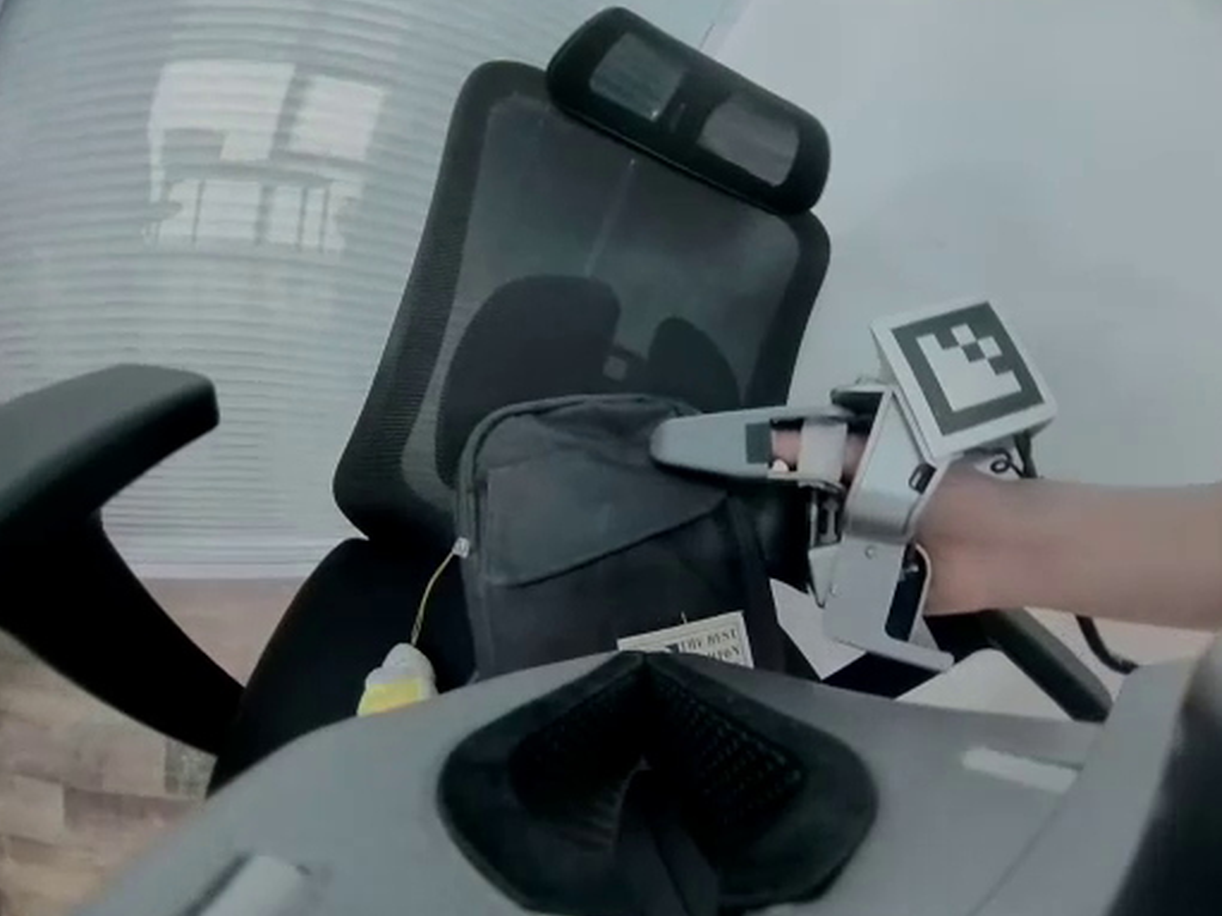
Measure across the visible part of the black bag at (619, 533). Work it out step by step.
Real size ≈ 15.4 cm
Edges: (463, 538), (754, 530)
Size in pixels = √((754 - 463)² + (538 - 530)²) = 291 px
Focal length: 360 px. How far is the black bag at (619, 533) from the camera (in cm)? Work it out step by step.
Distance from the camera = focal length × real size / size in pixels = 360 × 15.4 / 291 = 19.1 cm
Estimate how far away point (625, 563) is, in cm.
18.0
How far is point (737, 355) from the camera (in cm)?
41.9
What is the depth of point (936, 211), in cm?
36.2
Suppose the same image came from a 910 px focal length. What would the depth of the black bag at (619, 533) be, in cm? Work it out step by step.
Distance from the camera = focal length × real size / size in pixels = 910 × 15.4 / 291 = 48.2 cm
